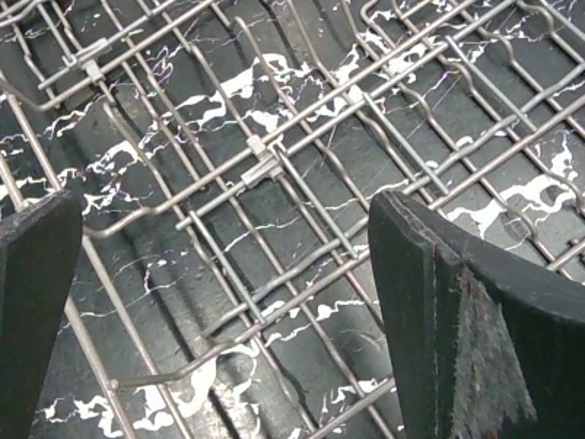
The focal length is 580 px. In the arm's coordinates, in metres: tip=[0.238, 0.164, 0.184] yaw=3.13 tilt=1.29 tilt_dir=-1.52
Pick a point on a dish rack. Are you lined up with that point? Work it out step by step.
Dish rack: pixel (231, 10)
Where the gripper would land if lowered straight down: (294, 292)
Gap right in the image ≈ -0.034 m
Gap up in the image ≈ 0.178 m
Image right, in the arm's axes = (cos(yaw), sin(yaw)) = (cos(3.13), sin(3.13)) = (-1.000, 0.012)
Image up, in the arm's axes = (-sin(yaw), cos(yaw)) = (-0.012, -1.000)
Move = gap right × image right + gap up × image up = -0.034 × (-1.000, 0.012) + 0.178 × (-0.012, -1.000) = (0.032, -0.178) m
New position = tip + move = (0.238, 0.164) + (0.032, -0.178) = (0.270, -0.014) m
Distance to move = √(0.032² + (-0.178)²) = 0.181 m
Lined up (within 0.02 m)? 0.181 ≥ 0.02, so no
